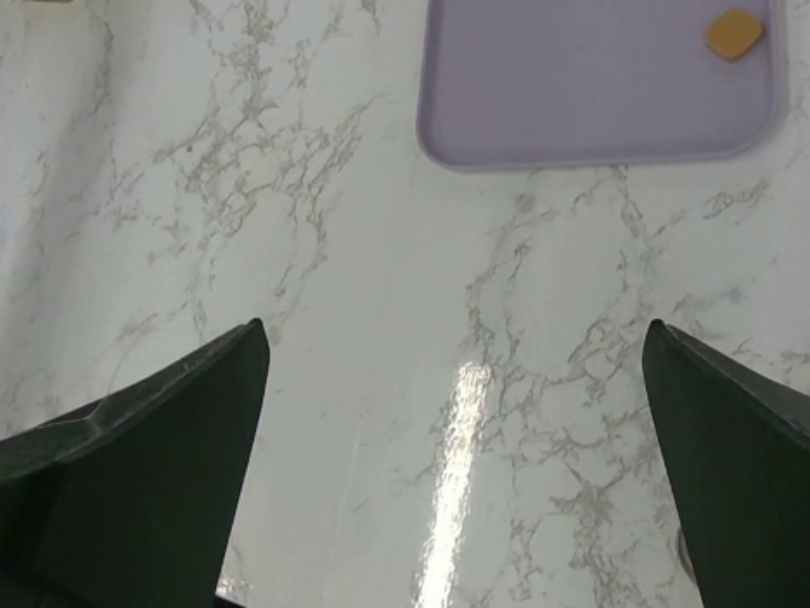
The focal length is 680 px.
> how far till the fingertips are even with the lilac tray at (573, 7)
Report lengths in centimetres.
The forward offset of the lilac tray at (573, 7) from the gripper's fingertips along the approach axis is 32.8cm.
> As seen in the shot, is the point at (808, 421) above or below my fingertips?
The point at (808, 421) appears below the fingertips in the shot.
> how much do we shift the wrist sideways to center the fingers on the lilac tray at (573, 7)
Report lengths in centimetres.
I need to move sideways to line up with the lilac tray at (573, 7), and the move is 7.9cm right.
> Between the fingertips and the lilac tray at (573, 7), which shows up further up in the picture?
In the picture, the lilac tray at (573, 7) appears further up.
